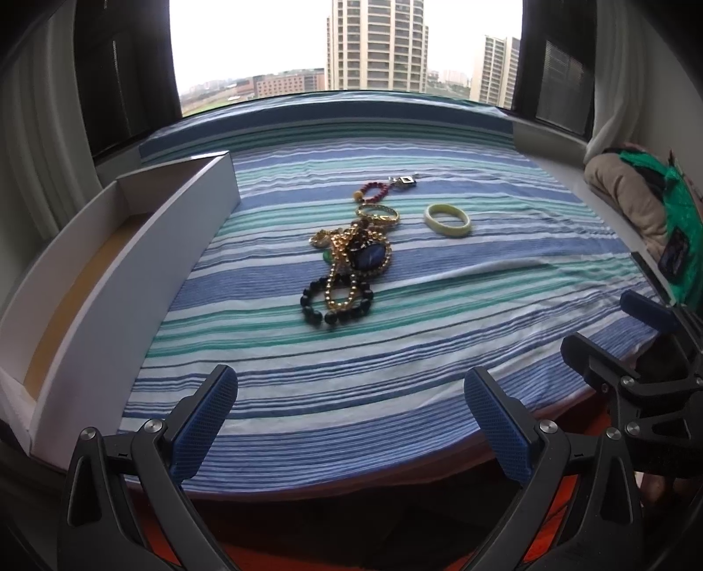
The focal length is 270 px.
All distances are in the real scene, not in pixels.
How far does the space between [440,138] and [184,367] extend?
2.848 feet

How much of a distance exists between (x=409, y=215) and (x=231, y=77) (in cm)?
77.0

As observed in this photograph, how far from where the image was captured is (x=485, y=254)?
0.35m

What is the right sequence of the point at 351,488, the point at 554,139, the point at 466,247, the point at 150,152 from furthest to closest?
1. the point at 554,139
2. the point at 150,152
3. the point at 466,247
4. the point at 351,488

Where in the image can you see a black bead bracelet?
[331,319]

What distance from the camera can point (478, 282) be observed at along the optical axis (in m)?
0.32

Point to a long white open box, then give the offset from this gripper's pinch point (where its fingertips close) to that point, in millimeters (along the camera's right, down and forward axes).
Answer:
[132, 264], offset (-222, -63, 82)

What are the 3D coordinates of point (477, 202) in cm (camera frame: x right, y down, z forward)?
(24.2, -16.9, 45.1)

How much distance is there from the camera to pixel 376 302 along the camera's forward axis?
0.964ft

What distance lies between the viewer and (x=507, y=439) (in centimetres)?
6.8

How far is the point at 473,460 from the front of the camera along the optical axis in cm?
19.7

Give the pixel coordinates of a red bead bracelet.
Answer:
[376, 193]

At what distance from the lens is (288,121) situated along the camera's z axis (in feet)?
2.07

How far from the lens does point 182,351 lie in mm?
247

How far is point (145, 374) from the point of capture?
0.737 feet

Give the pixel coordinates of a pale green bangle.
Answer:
(448, 221)

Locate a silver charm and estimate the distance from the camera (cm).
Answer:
(406, 181), 47.4 cm

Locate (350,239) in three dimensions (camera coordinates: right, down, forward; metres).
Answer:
(0.002, -0.060, 0.309)

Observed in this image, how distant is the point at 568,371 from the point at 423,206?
1.110 ft

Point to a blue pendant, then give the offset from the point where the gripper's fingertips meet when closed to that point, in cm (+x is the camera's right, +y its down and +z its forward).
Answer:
(371, 256), offset (2.7, -7.6, 18.4)

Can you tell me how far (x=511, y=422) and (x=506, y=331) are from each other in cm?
23.2

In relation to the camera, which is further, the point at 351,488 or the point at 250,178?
the point at 250,178

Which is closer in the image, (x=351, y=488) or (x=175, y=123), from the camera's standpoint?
(x=351, y=488)
